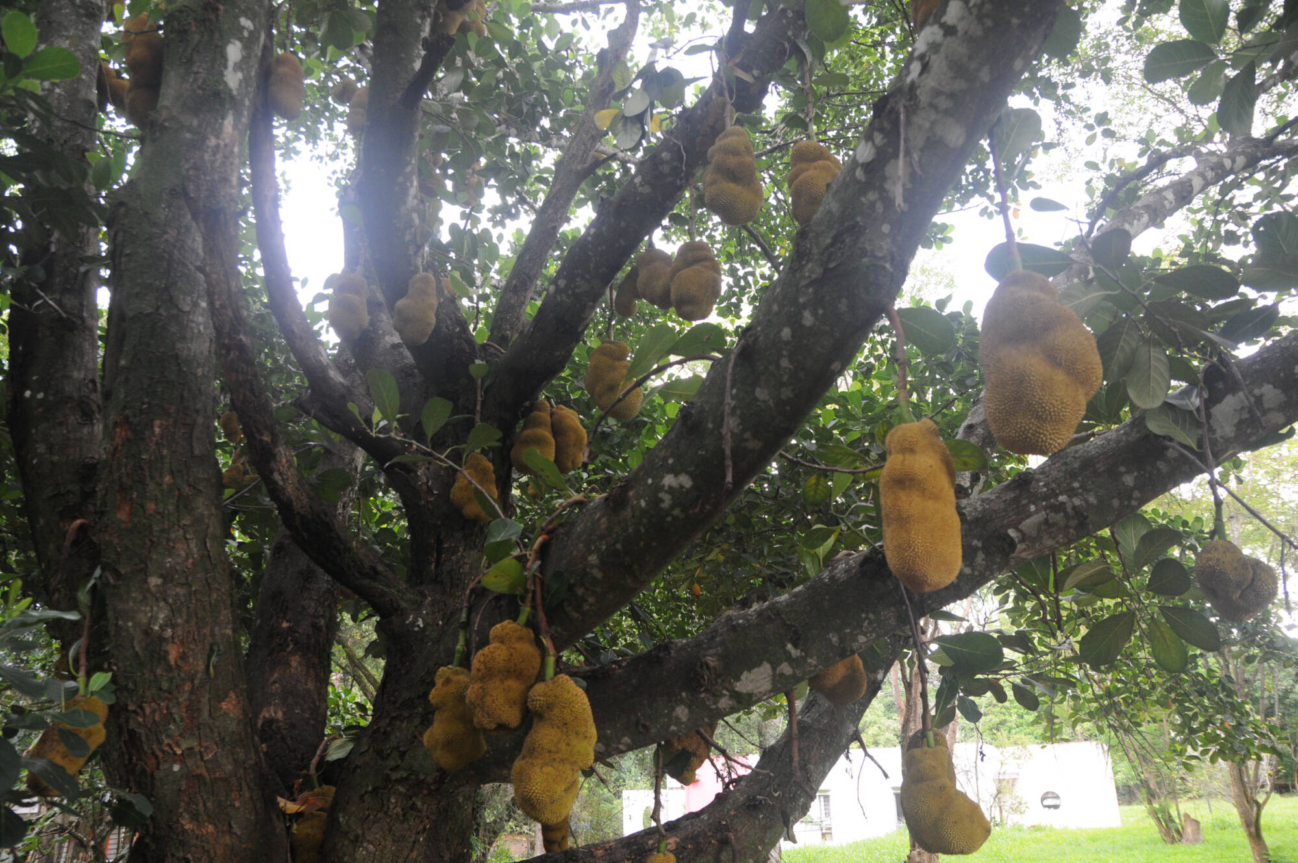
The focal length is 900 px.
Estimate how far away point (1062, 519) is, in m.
2.88
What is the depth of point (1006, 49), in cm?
221.1
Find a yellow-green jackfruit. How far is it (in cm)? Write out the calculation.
Pixel: (921, 508)
Edge pixels: (913, 422), (927, 591)
Apparent size = √((927 − 913)² + (591 − 422)²) = 170 px
True size ≈ 39.6 cm
Depth = focal length × true size ÷ apparent size = 900 × 39.6 ÷ 170 = 209.6 cm
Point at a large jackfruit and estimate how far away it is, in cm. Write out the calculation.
Pixel: (1035, 365)
Edge pixels: (1026, 270), (1043, 453)
Apparent size = √((1043 − 1026)² + (453 − 270)²) = 184 px
True size ≈ 40.4 cm
Depth = focal length × true size ÷ apparent size = 900 × 40.4 ÷ 184 = 197.6 cm
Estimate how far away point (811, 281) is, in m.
2.38
